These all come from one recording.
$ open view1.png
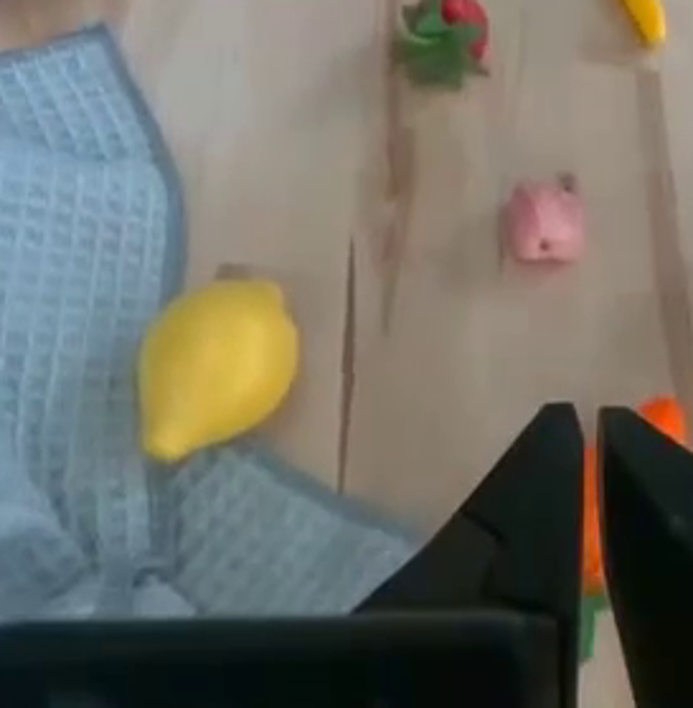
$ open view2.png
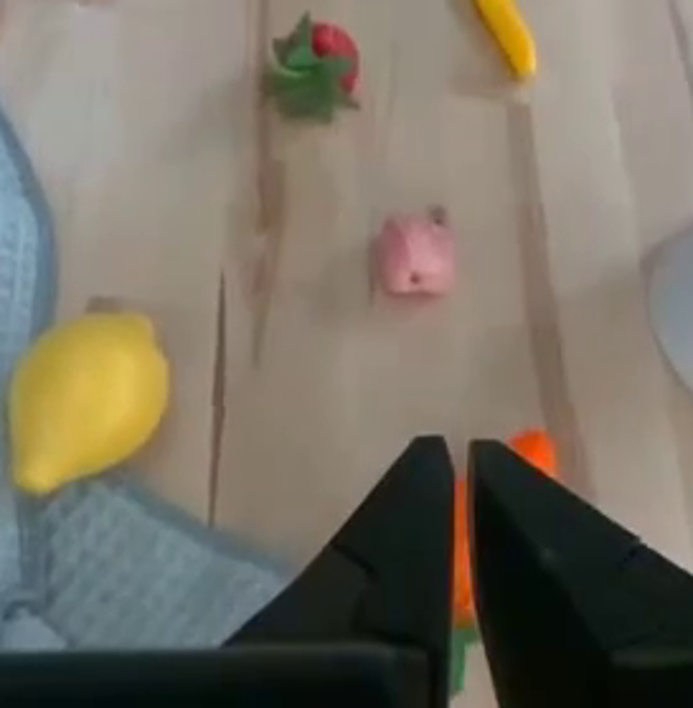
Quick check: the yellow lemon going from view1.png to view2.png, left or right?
Left

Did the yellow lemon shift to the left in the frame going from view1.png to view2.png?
Yes

